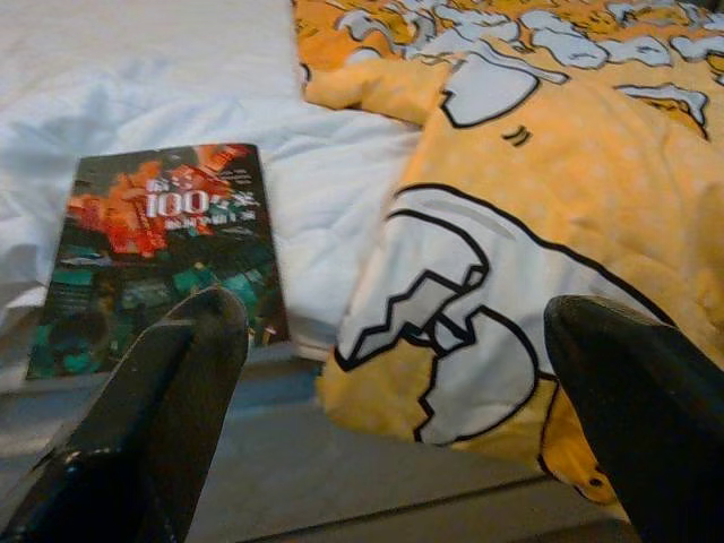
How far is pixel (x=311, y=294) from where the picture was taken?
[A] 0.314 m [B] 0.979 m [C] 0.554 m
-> [A]
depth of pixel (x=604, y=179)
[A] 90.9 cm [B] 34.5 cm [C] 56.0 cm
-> [B]
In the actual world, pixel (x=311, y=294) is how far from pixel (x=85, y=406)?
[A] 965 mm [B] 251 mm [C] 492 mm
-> [B]
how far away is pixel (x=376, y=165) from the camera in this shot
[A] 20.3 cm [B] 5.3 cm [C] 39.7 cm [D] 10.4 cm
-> [C]
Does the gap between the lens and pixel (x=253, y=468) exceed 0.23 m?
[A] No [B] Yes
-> [B]
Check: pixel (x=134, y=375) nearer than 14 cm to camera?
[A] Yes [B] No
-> [A]
